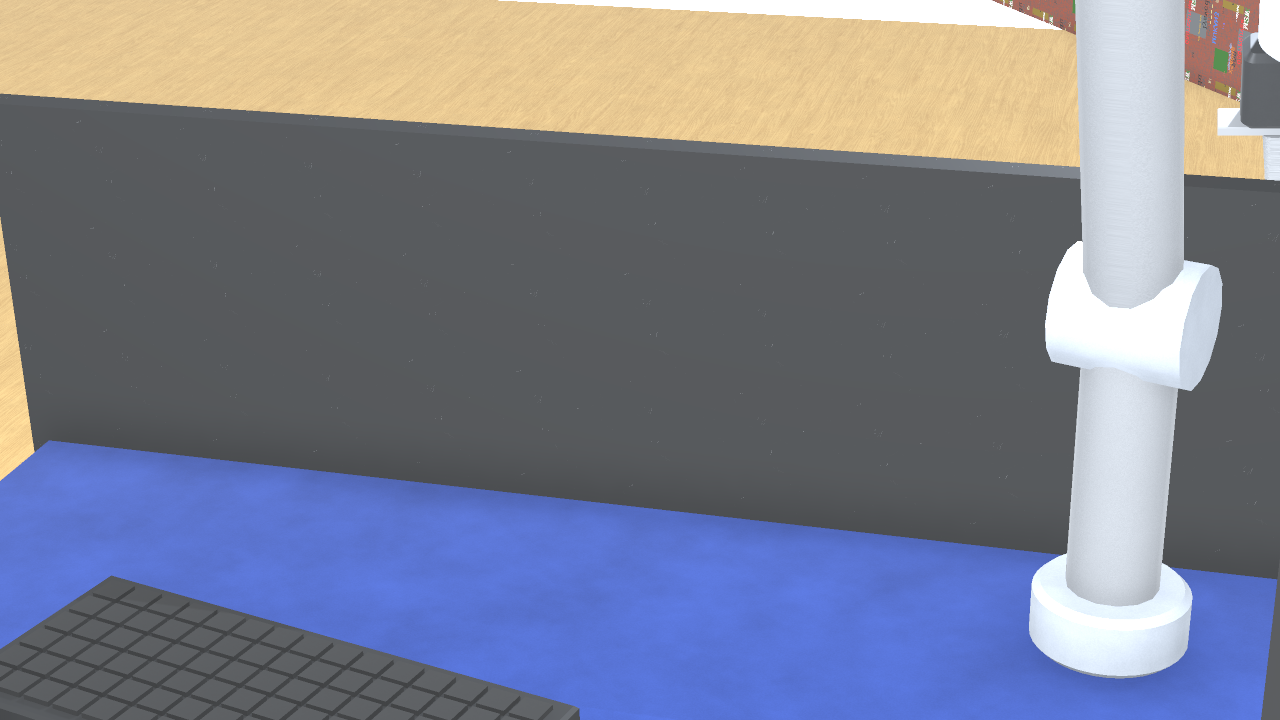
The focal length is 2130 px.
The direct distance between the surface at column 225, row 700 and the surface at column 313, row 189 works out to 33 centimeters.
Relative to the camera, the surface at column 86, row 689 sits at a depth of 108 centimeters.
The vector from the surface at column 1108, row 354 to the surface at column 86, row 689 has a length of 54 centimeters.
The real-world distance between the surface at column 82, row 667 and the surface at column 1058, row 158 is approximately 337 centimeters.
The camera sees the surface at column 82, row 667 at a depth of 110 centimeters.
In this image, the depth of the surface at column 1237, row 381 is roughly 115 centimeters.
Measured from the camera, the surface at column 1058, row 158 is 423 centimeters away.
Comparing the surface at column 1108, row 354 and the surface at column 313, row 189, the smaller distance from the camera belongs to the surface at column 1108, row 354.
